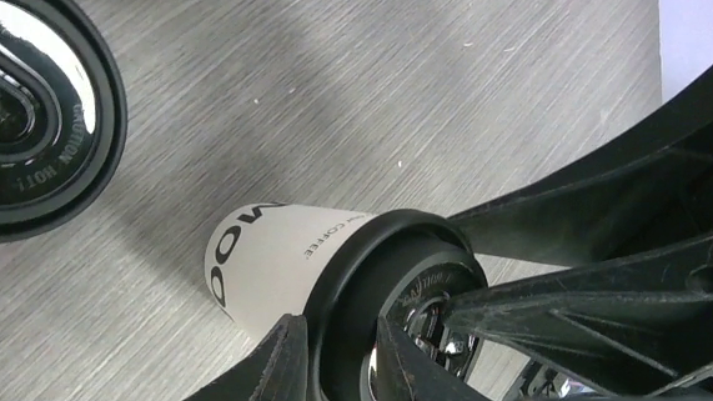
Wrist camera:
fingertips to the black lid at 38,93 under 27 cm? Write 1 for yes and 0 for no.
1

